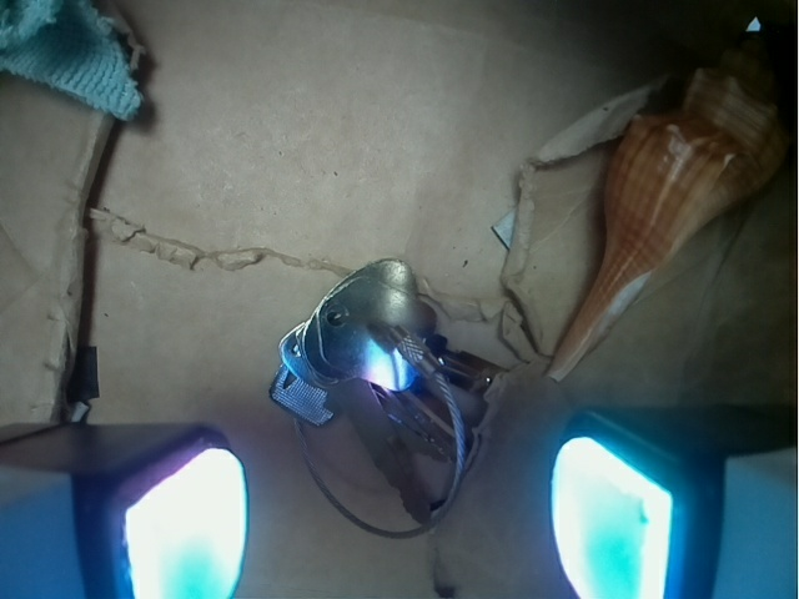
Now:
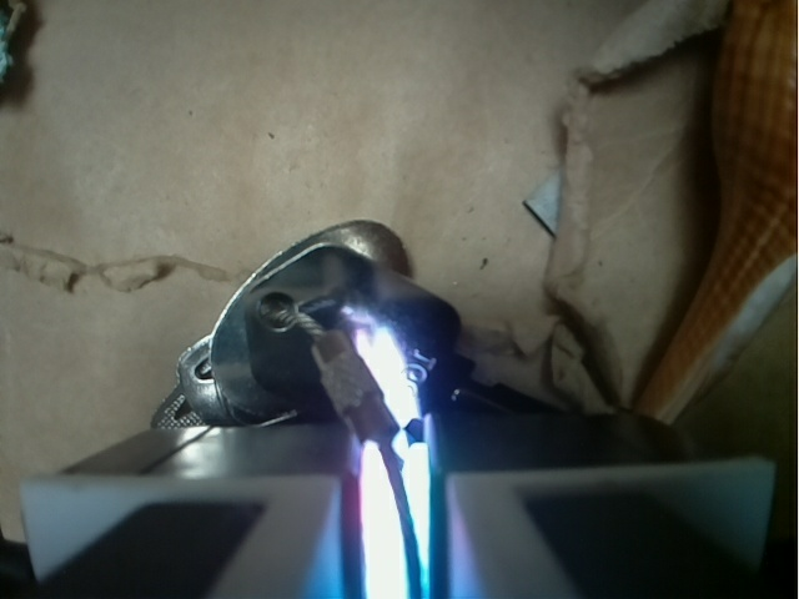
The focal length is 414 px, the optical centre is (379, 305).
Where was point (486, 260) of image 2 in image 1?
[466, 261]
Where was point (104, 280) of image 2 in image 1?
[217, 262]
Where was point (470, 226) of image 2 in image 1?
[458, 240]
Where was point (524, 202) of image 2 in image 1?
[492, 227]
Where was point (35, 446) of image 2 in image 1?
[157, 374]
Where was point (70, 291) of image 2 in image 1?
[191, 269]
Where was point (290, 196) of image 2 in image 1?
[346, 214]
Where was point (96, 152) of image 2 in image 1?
[212, 174]
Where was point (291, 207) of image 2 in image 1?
[347, 222]
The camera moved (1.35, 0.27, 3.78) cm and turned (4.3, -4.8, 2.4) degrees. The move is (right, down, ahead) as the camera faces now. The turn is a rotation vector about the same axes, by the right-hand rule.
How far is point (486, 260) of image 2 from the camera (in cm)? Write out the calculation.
Same point in image 1: (466, 261)
Lens distortion: small
Corrected for the turn = (466, 261) rotated by (-4.3, 4.8, -2.4) degrees = (501, 287)
Disparity in y = 287 − 260 = 27 px
Pixels from centre = 287 − 305 = -18 px
Depth = (focal length × move down − pixels from centre × move ahead) ÷ disparity = (414 × 0.27 − (-18) × 3.78) ÷ 27 = (111.78 − (-68.04)) ÷ 27 = 179.82 ÷ 27 = 6.7 cm
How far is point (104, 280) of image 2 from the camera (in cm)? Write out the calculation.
Same point in image 1: (217, 262)
Lens distortion: too large to triangulate
Depth by eye ≈ 6.5 cm
